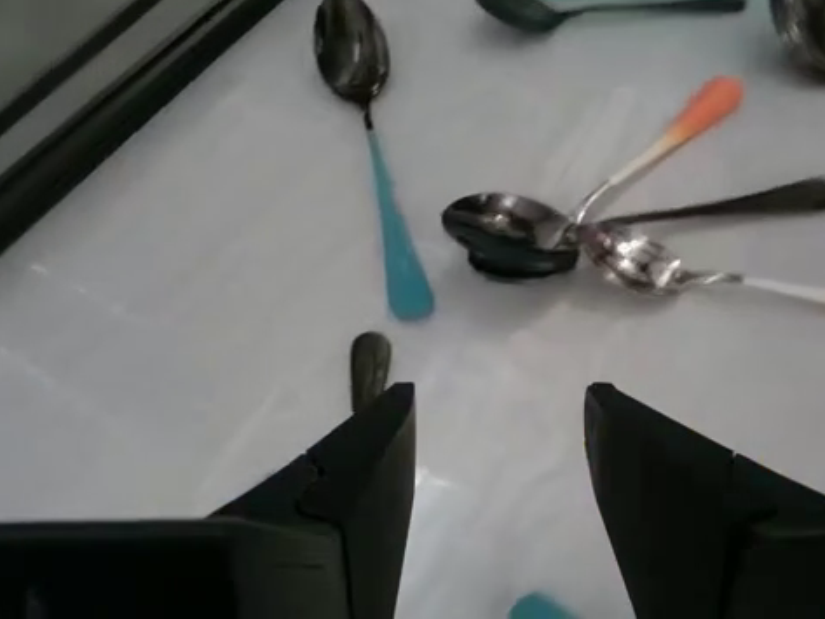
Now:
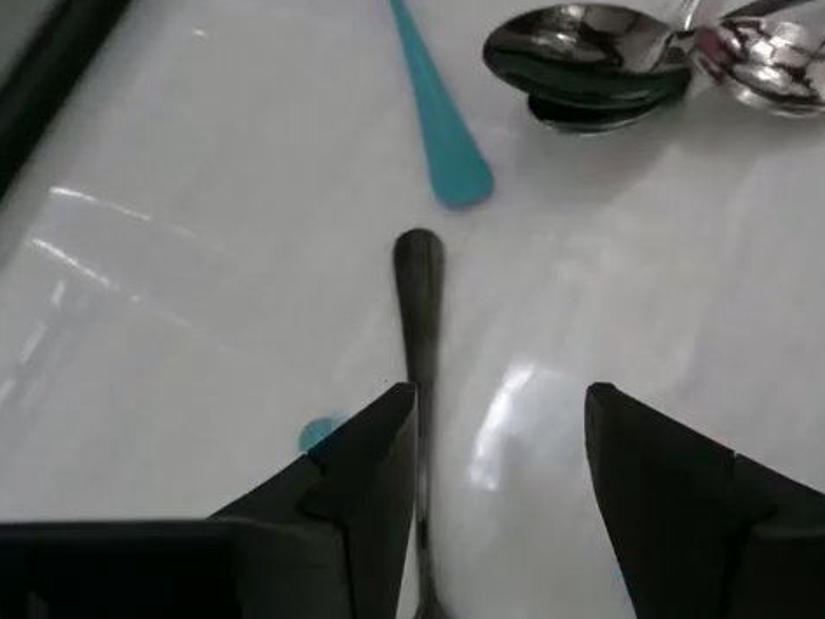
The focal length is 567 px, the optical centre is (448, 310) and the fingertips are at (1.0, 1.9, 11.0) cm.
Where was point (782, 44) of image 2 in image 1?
[635, 246]
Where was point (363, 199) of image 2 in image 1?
[331, 303]
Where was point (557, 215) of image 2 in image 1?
[476, 338]
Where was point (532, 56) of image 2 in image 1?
[479, 229]
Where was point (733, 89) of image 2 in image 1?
[604, 271]
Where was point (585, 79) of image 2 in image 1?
[510, 249]
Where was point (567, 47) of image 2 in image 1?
[502, 226]
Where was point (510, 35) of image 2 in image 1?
[465, 213]
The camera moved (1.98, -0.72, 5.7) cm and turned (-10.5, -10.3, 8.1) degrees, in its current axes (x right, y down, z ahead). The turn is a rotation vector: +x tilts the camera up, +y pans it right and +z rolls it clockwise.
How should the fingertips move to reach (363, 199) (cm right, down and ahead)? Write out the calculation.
In image 1: (331, 303)
Lens distortion: small
With the camera's turn undone = (331, 303) rotated by (10.5, 10.3, -8.1) degrees = (426, 208)
Shift in x = 426 − 363 = 63 px
Pixels from centre = 426 − 448 = -22 px
Depth = (focal length × move right − pixels from centre × move ahead) / shift = (567 × 1.98 − (-22) × 5.7) / 63 = (1122.66 − (-125.4)) / 63 = 1248.06 / 63 = 19.8 cm
Right of the camera = (x − centre x) × depth / focal length = (363 − 448) × 19.8 / 567 = -3.0 cm
Down from the camera = (y − centre y) × depth / focal length = (199 − 310) × 19.8 / 567 = -3.9 cm
From the fingertips = (right, down, depth) − fingertips = (-3.0, -3.9, 19.8) − (1.0, 1.9, 11.0) = (-4.0, -5.8, 8.8) cm
Between the fingers? no
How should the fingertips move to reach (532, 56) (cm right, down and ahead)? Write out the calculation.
In image 1: (479, 229)
Lens distortion: small
With the camera's turn undone = (479, 229) rotated by (10.5, 10.3, -8.1) degrees = (567, 104)
Shift in y = 104 − 56 = 48 px
Pixels from centre = 104 − 310 = -206 px
Depth = (focal length × move down − pixels from centre × move ahead) / shift = (567 × (-0.72) − (-206) × 5.7) / 48 = (-408.24 − (-1174.2)) / 48 = 765.96 / 48 = 16.0 cm
Right of the camera = (x − centre x) × depth / focal length = (532 − 448) × 16.0 / 567 = 2.4 cm
Down from the camera = (y − centre y) × depth / focal length = (56 − 310) × 16.0 / 567 = -7.2 cm
From the fingertips = (right, down, depth) − fingertips = (2.4, -7.2, 16.0) − (1.0, 1.9, 11.0) = (1.4, -9.1, 5.0) cm
Between the fingers? no
